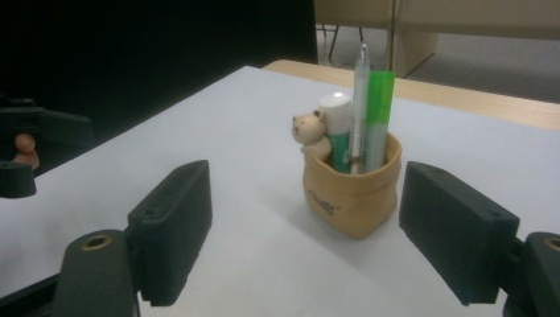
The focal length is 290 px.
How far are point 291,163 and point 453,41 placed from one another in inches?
98.92

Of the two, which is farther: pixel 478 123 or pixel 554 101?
pixel 554 101

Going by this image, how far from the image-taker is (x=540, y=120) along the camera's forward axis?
35.3 cm

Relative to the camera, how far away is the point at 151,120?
1.663 ft

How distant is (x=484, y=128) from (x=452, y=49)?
2241 millimetres

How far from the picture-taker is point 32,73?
0.65m

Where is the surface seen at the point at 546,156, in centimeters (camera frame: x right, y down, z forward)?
(26.4, -0.2, 28.3)

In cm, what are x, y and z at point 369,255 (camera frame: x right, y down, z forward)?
(7.4, 8.0, 23.7)

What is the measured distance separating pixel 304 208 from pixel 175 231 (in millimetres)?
229

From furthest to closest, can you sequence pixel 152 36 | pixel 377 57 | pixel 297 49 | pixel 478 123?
pixel 377 57 → pixel 297 49 → pixel 152 36 → pixel 478 123

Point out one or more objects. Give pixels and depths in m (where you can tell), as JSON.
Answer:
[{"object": "clear pen", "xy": [359, 107]}, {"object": "green marker", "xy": [379, 119], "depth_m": 0.223}, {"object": "white-capped stick", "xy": [337, 128], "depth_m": 0.229}]

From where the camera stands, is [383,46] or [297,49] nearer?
[297,49]

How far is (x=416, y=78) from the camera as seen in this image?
1.88 meters

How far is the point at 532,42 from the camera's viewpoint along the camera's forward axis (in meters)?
2.00

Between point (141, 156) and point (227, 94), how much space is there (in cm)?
19.4

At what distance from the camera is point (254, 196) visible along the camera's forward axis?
0.32 m

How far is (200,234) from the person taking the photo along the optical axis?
0.08 meters

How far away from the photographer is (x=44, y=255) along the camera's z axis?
303 mm
